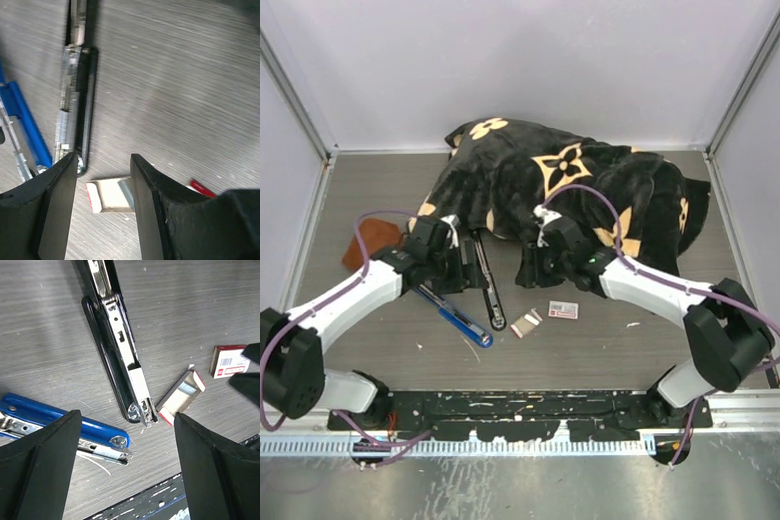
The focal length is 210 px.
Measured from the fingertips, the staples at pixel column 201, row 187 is 0.112m away.
